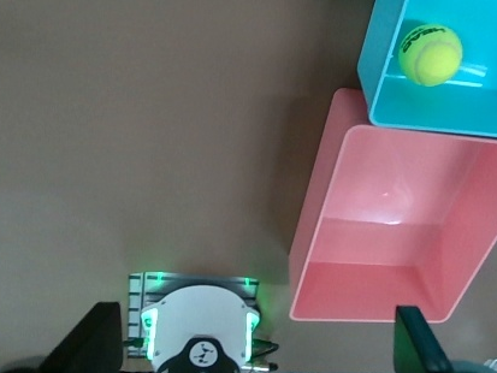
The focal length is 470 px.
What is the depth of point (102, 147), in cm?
55.8
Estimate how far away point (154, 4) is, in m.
0.47
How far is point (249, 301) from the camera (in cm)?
75.5
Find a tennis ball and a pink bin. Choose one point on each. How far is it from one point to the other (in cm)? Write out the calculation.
Tennis ball: at (430, 48), depth ≈ 47.7 cm
Pink bin: at (406, 211), depth ≈ 67.9 cm
Difference across the image ≈ 19.6 cm
Depth difference = 67.9 - 47.7 = 20.2 cm
Total distance = √(difference across the image² + depth difference²) = √(19.6² + 20.2²) = 28.1 cm
